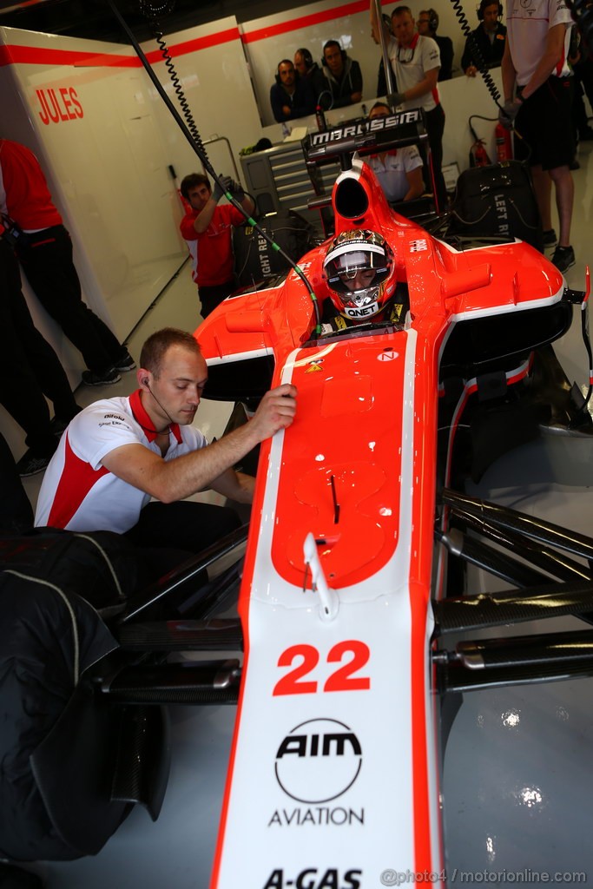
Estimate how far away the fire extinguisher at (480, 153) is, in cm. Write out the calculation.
Edges: (478, 138), (478, 167)
Actual size ≈ 31.0 cm
Size in pixels = 167 − 138 = 29 px
Focal length ≈ 700 px
Distance = focal length × actual size ÷ size in pixels = 700 × 31.0 ÷ 29 = 748.3 cm
